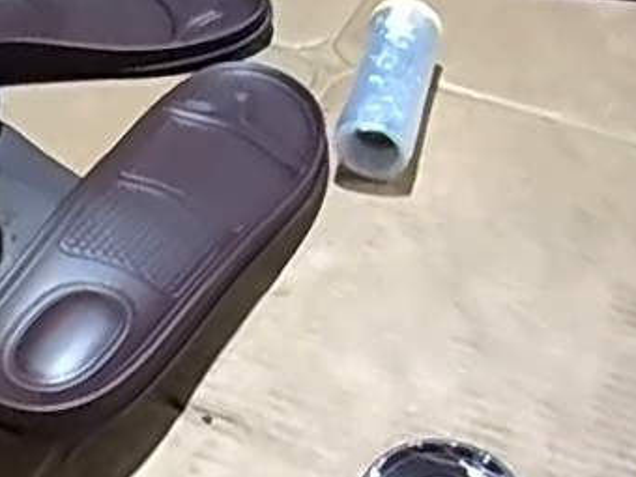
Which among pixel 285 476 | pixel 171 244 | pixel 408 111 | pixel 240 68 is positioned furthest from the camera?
pixel 240 68

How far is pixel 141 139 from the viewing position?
21.26 inches

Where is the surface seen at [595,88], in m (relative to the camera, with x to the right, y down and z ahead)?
(0.158, -0.085, 0.587)

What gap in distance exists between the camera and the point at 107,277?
1.517 ft

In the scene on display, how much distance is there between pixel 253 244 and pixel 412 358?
9.1cm

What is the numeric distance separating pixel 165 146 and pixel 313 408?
0.16m

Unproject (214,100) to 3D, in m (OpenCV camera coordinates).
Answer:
(-0.056, -0.075, 0.573)

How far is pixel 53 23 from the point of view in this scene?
64.2 centimetres

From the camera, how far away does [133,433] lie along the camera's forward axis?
0.45 m

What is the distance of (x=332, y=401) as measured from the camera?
456mm

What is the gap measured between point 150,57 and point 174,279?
0.20 metres

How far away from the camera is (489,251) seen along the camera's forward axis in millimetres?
510

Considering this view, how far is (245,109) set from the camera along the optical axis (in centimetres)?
56.7

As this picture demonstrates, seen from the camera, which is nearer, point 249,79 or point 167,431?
point 167,431

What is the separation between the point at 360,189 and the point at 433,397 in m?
0.13

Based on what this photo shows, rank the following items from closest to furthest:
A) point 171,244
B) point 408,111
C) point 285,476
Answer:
point 285,476 < point 171,244 < point 408,111

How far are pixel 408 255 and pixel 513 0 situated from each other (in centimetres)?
22.0

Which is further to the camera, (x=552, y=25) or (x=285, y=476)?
(x=552, y=25)

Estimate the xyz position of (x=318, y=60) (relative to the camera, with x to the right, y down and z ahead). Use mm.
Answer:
(1, -105, 623)

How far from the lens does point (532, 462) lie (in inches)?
17.01

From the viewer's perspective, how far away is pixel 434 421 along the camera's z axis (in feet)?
1.47

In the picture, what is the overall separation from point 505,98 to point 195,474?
0.27 metres

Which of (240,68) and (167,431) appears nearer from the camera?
(167,431)
